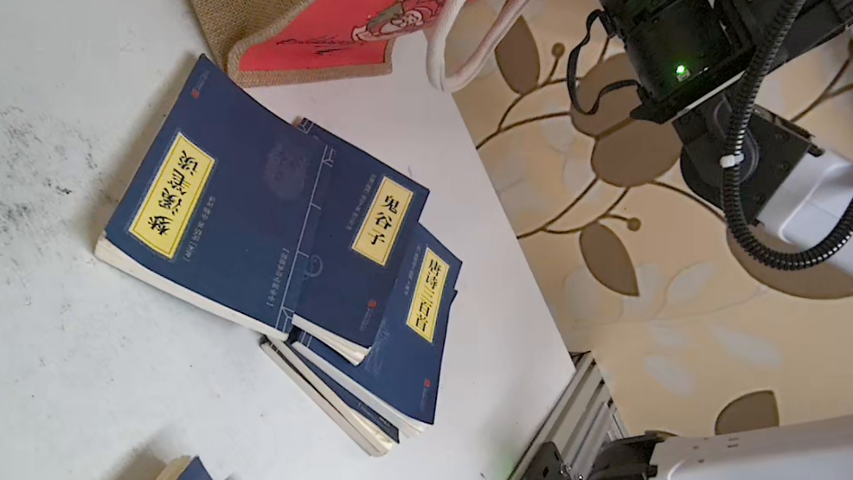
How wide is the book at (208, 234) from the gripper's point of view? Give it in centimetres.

12.4

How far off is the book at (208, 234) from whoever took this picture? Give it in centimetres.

38.7

